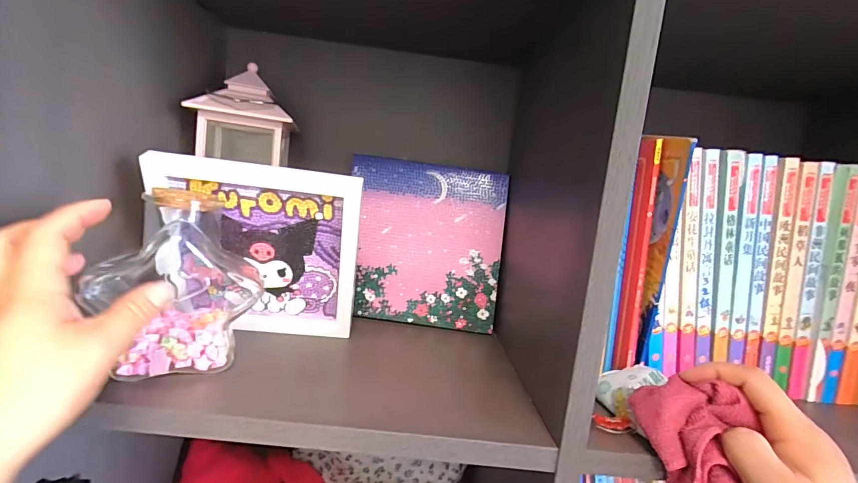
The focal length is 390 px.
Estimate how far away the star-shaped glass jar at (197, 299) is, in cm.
31.4
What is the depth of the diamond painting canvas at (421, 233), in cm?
48.6
